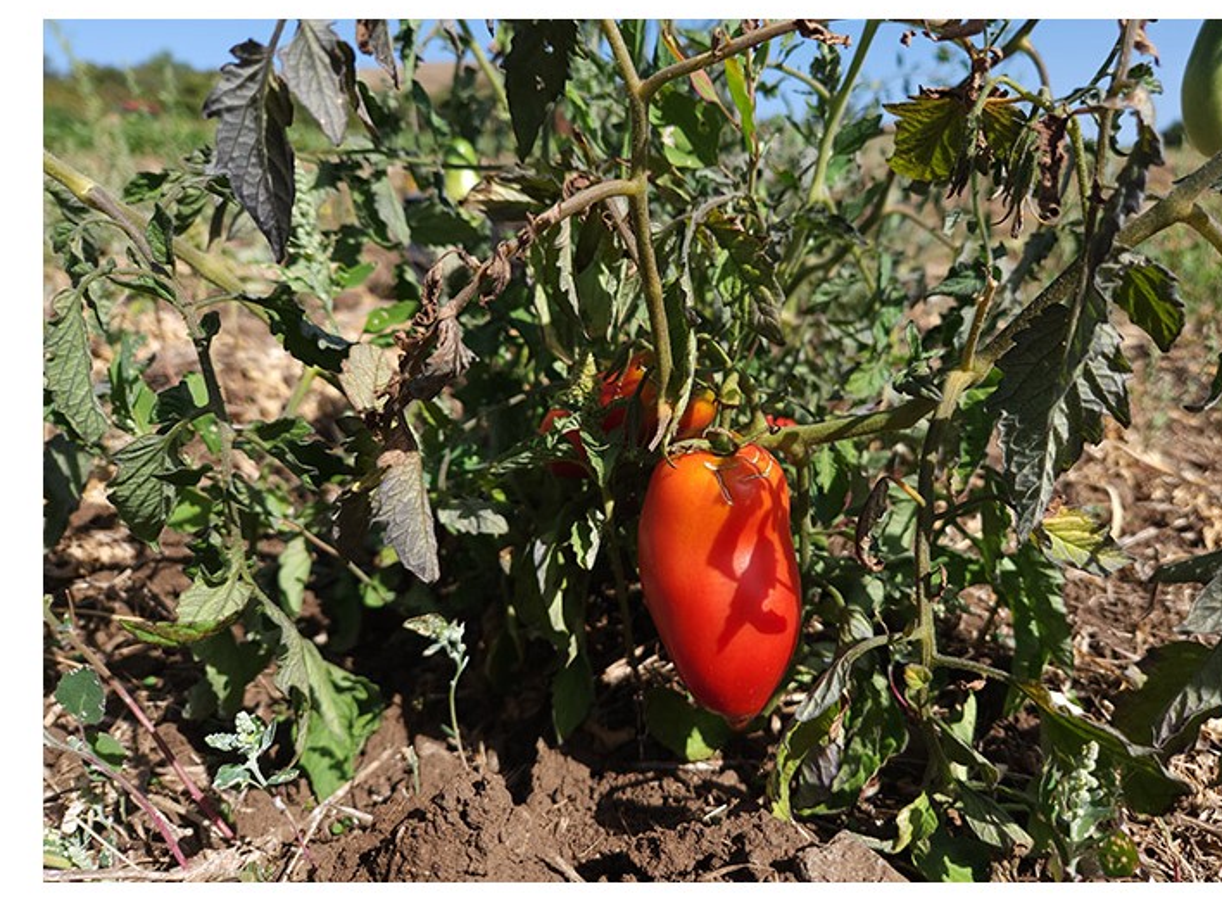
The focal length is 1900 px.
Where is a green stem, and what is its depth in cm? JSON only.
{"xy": [644, 209], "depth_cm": 63.7}
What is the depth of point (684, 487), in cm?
68.5
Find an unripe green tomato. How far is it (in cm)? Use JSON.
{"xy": [1221, 82], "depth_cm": 67.8}
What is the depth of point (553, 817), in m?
0.74
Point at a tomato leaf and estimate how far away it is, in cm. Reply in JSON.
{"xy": [1057, 399], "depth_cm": 58.9}
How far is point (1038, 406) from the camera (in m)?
0.59
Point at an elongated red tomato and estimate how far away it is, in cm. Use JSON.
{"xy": [724, 574], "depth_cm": 67.9}
